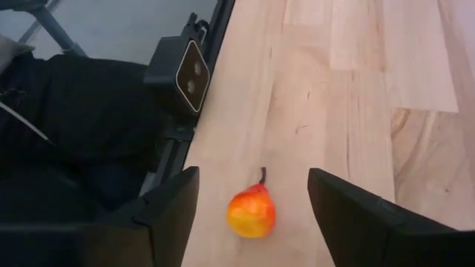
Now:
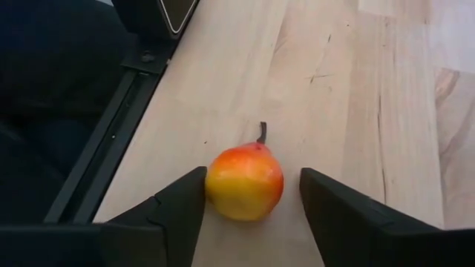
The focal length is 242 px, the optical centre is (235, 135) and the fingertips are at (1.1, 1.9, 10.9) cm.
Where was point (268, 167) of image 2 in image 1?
[265, 204]
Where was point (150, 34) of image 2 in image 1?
[180, 114]
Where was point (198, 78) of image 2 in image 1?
[216, 139]
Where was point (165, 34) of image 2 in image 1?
[190, 113]
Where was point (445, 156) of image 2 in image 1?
[399, 178]
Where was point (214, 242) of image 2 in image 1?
[234, 252]
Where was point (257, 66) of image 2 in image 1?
[257, 125]
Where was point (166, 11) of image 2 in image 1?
[188, 100]
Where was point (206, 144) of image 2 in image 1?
[226, 187]
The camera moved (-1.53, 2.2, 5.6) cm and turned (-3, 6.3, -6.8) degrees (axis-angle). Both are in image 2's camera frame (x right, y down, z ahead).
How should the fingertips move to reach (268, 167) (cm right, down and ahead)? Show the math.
Same point in image 1: (265, 204)
Lens distortion: small
With the camera's turn undone = (265, 204) rotated by (3, -6.3, 6.8) degrees = (231, 192)
Shift in x = 231 − 268 = -37 px
Pixels from centre = 231 − 235 = -4 px
Depth = (focal length × move right − pixels from centre × move ahead) ÷ shift = (242 × (-1.53) − (-4) × 5.6) ÷ (-37) = (-370.26 − (-22.4)) ÷ (-37) = -347.86 ÷ (-37) = 9.4 cm
Right of the camera = (x − centre x) × depth ÷ focal length = (268 − 235) × 9.4 ÷ 242 = 1.3 cm
Down from the camera = (y − centre y) × depth ÷ focal length = (167 − 135) × 9.4 ÷ 242 = 1.2 cm
From the fingertips = (right, down, depth) − fingertips = (1.3, 1.2, 9.4) − (1.1, 1.9, 10.9) = (0.2, -0.7, -1.5) cm
Is that point where the fingertips would close? maybe
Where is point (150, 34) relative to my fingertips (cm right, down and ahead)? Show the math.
Same point in image 1: (180, 114)
Lens distortion: small
With the camera's turn undone = (180, 114) rotated by (3, -6.3, 6.8) degrees = (155, 92)
Shift in y = 92 − 34 = 58 px
Pixels from centre = 92 − 135 = -43 px
Depth = (focal length × move down − pixels from centre × move ahead) ÷ shift = (242 × 2.2 − (-43) × 5.6) ÷ 58 = (532.4 − (-240.8)) ÷ 58 = 773.2 ÷ 58 = 13.3 cm
Right of the camera = (x − centre x) × depth ÷ focal length = (150 − 235) × 13.3 ÷ 242 = -4.7 cm
Down from the camera = (y − centre y) × depth ÷ focal length = (34 − 135) × 13.3 ÷ 242 = -5.6 cm
From the fingertips = (right, down, depth) − fingertips = (-4.7, -5.6, 13.3) − (1.1, 1.9, 10.9) = (-5.8, -7.5, 2.4) cm
Is that point where the fingertips would close? no
